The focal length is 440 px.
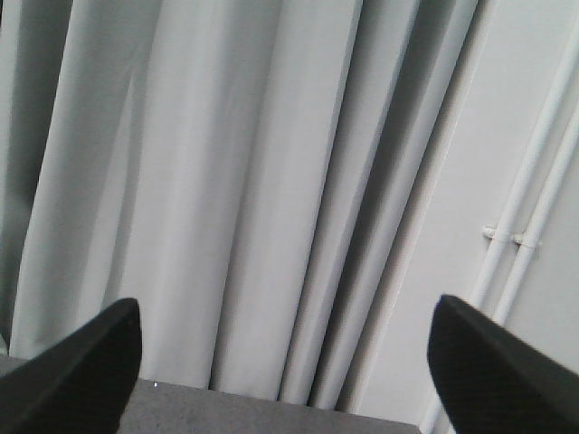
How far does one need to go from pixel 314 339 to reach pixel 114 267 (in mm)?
321

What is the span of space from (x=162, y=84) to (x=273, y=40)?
166 mm

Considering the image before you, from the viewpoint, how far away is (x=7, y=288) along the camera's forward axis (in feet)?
2.03

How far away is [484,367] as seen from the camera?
0.09 meters

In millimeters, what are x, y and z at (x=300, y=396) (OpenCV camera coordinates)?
(13, 302, 710)

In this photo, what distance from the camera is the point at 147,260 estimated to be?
0.67 meters

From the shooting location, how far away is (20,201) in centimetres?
59.4

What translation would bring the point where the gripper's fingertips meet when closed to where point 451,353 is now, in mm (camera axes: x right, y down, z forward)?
(36, 2, -14)

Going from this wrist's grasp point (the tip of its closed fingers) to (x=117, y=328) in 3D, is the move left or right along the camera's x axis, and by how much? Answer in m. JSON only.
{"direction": "left", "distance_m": 0.038}

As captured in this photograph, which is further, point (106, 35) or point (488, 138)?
point (488, 138)

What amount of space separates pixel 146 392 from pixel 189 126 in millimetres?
390

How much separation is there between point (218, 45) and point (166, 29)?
0.305 ft

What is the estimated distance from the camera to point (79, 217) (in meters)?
0.62

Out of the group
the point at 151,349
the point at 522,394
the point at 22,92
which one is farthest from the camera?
the point at 151,349

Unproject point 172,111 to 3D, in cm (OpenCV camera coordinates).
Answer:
(-16.8, -13.4, 61.9)

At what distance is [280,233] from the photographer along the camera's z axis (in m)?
0.65

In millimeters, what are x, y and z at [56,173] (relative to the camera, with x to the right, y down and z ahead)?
(-308, -45, 583)

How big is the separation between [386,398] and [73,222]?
1.814 feet

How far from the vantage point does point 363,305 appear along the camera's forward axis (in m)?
0.68

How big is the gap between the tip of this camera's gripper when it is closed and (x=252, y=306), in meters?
0.58

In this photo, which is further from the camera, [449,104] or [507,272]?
[507,272]

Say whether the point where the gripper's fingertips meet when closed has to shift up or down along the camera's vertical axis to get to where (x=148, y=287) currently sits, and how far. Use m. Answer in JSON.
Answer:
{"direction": "down", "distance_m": 0.090}

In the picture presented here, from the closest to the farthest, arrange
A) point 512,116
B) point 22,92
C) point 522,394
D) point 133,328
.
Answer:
point 522,394, point 133,328, point 22,92, point 512,116

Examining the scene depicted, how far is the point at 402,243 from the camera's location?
67.7 centimetres

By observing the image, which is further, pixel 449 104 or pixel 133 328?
pixel 449 104

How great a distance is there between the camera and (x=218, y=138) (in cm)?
59.8

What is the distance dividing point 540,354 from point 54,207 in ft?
2.06
